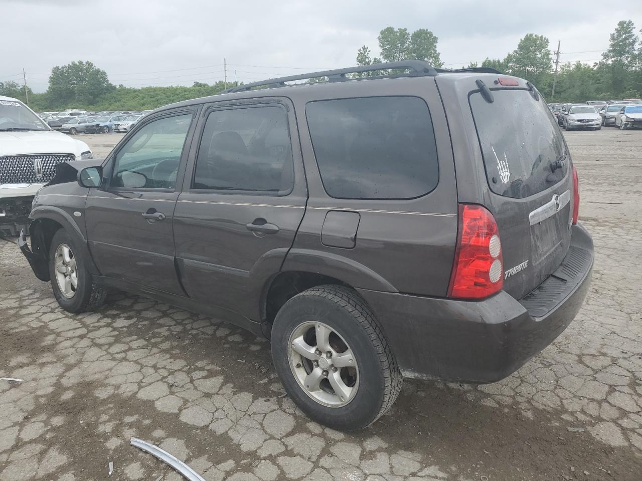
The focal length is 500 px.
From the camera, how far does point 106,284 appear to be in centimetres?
406

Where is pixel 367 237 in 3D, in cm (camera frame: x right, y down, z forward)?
(22, -2, 238)

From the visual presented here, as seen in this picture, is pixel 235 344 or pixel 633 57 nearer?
pixel 235 344

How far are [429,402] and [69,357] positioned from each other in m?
2.54

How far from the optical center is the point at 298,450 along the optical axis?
2.55 m

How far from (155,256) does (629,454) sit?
301 cm

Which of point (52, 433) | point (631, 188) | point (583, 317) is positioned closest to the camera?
point (52, 433)

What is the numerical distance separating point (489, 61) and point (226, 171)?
8288cm

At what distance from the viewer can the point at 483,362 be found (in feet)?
7.33

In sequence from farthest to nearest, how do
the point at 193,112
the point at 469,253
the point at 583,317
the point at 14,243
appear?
the point at 14,243, the point at 583,317, the point at 193,112, the point at 469,253

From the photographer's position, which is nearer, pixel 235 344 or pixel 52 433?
pixel 52 433

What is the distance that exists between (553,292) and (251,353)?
2056 mm

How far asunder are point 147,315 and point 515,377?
118 inches

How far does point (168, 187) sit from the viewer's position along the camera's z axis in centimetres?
342

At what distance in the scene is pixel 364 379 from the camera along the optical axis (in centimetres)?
247

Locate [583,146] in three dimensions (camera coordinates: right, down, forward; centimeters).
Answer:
(1003, -361, 1909)

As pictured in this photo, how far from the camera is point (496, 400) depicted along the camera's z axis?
2.96 meters

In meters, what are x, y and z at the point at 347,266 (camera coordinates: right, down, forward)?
(0.13, 0.13, 2.45)

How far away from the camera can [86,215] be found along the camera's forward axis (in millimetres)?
3957

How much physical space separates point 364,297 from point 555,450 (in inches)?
48.4

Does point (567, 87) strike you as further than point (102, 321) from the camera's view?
Yes

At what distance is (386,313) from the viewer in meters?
2.37

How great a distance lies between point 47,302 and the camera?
4.69m
